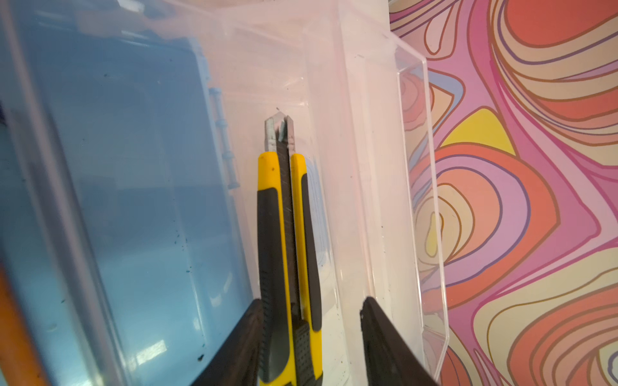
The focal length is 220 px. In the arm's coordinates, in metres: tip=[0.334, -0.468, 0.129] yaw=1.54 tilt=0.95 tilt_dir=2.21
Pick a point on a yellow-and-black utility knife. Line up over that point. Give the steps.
Yellow-and-black utility knife: pixel (290, 349)
Spot straight below the gripper: (273, 299)
Gap right in the picture ~ 0.010 m
Gap up in the picture ~ -0.026 m
Picture right, in the arm's axes = (cos(yaw), sin(yaw)) = (cos(1.54), sin(1.54)) = (0.031, 1.000)
Picture up, in the arm's axes = (-sin(yaw), cos(yaw)) = (-1.000, 0.031)
Move = gap right * picture right + gap up * picture up = 0.010 * (0.031, 1.000) + (-0.026) * (-1.000, 0.031) = (0.026, 0.009) m
Target = tip + move = (0.334, -0.468) + (0.026, 0.009) = (0.360, -0.459) m
Distance to move = sqrt(0.026**2 + 0.009**2) = 0.028 m
Lined up to begin with (within 0.02 m)? 0.028 >= 0.02, so no
